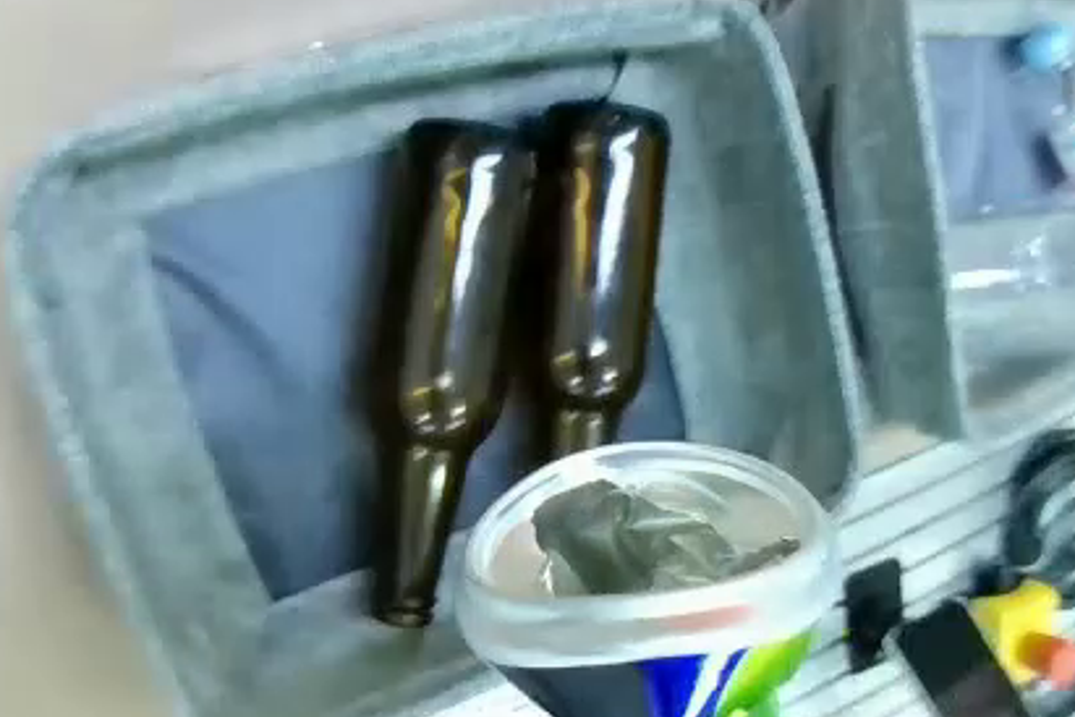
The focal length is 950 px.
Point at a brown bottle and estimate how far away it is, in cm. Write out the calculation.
Position in the image: (469, 168)
Opposite edges: (420, 627), (474, 123)
Span in the image = sqrt((474 - 420)**2 + (627 - 123)**2) = 507 px
Physical span ~ 19.8 cm
Distance = focal length * physical span / span in the image = 950 * 19.8 / 507 = 37.1 cm
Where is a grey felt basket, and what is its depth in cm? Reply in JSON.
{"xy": [283, 673], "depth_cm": 36.9}
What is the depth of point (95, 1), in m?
0.324
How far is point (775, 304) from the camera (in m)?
0.407
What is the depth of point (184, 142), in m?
0.318
